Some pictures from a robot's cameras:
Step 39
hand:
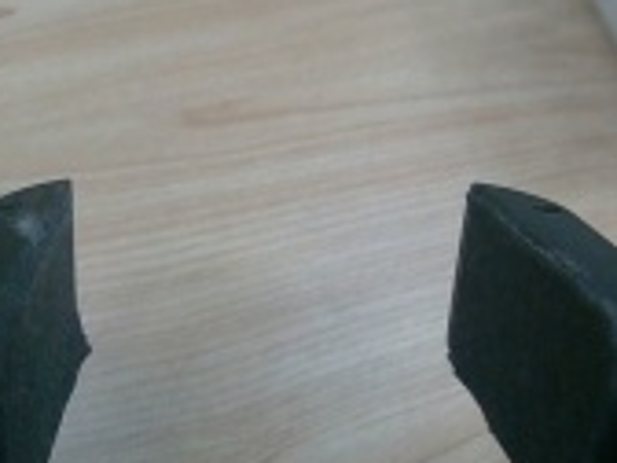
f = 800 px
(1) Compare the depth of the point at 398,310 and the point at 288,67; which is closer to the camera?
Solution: Pretty sure it's the point at 398,310.
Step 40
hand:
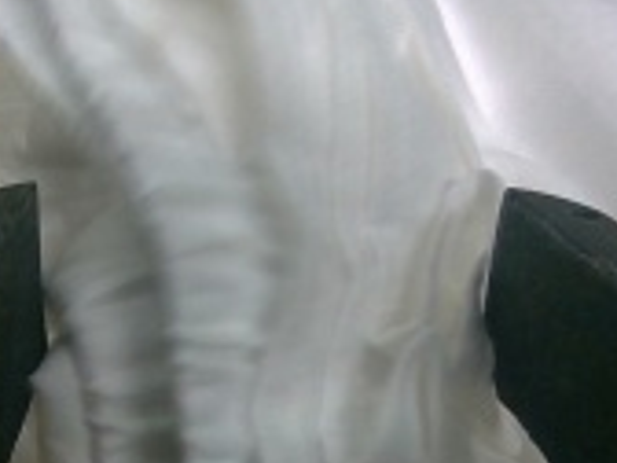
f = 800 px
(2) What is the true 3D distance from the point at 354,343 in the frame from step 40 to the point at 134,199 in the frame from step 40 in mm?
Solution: The distance is about 39mm.
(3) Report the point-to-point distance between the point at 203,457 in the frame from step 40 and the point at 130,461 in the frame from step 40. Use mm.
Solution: Roughly 11mm in a straight line.
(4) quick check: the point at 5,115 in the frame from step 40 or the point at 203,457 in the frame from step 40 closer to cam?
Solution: The point at 203,457 in the frame from step 40 is nearer the lens.
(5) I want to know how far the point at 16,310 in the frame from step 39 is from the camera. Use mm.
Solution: About 76mm.
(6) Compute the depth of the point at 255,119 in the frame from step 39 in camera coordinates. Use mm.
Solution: I'd estimate 216mm.
